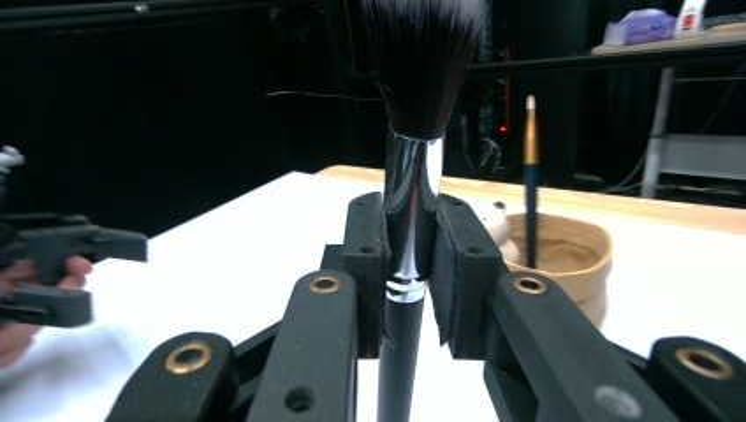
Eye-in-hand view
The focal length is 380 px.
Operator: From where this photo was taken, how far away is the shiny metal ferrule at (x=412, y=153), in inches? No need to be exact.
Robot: 3 in from the camera.
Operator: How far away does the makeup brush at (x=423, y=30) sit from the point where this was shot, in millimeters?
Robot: Estimated at 68 mm.
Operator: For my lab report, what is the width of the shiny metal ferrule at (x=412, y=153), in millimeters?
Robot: 12 mm, roughly.
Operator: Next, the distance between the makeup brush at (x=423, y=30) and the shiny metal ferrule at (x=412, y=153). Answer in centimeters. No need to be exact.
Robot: approx 3 cm
